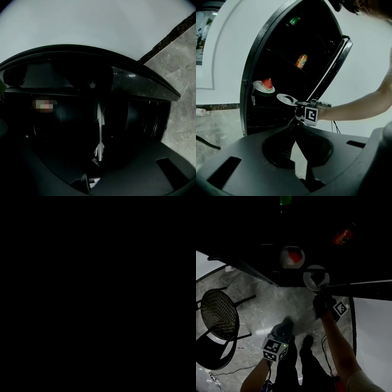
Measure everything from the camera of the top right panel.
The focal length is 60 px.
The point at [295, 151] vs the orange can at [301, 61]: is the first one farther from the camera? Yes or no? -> yes
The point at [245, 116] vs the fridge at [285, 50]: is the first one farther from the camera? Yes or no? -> no
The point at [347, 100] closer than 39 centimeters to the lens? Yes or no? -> no
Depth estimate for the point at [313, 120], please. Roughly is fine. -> 0.18 meters from the camera.
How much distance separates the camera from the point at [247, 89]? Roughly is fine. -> It's roughly 0.17 meters from the lens.
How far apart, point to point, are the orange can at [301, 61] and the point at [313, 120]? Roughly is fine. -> I'd say 0.37 meters.
